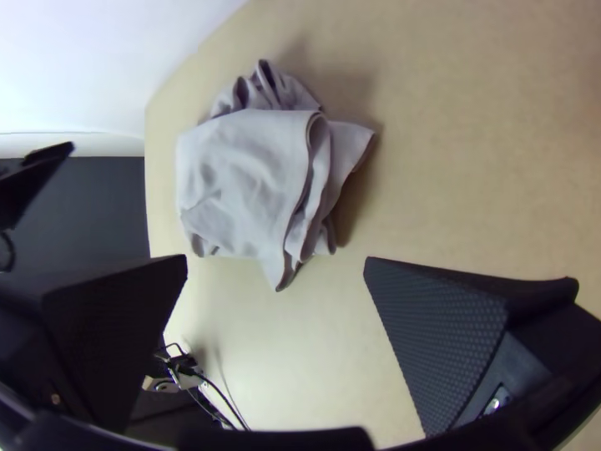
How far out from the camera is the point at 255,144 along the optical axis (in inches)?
9.65

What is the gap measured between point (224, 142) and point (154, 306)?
0.719 ft

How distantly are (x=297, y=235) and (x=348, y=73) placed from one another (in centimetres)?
15.0

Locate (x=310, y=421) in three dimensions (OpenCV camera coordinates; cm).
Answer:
(1.9, 26.1, 31.5)

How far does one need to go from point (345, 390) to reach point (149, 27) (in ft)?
1.95

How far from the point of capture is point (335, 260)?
26.1 centimetres

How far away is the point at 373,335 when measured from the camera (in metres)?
0.24

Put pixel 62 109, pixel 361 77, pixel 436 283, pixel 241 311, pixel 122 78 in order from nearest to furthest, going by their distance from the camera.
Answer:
pixel 436 283 < pixel 361 77 < pixel 241 311 < pixel 122 78 < pixel 62 109

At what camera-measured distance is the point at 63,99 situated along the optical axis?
527 mm

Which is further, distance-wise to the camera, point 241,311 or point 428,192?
point 241,311

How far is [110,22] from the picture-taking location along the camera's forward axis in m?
0.30

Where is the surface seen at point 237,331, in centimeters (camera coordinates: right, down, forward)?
(-9.4, 16.8, 41.8)

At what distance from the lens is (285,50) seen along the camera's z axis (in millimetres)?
270

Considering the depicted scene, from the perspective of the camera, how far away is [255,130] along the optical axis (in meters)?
0.24

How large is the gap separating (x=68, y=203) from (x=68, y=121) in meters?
0.80

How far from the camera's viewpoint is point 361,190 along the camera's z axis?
232 mm

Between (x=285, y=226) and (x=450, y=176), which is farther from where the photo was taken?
(x=285, y=226)

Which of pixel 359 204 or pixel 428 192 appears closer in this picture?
pixel 428 192

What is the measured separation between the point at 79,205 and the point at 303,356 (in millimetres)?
1627

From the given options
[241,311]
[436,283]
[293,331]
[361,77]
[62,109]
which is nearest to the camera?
[436,283]

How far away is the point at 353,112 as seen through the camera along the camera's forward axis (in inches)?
8.87

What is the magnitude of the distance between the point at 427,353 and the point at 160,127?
27.43 inches

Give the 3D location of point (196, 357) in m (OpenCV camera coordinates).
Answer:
(-0.230, 0.311, 0.584)
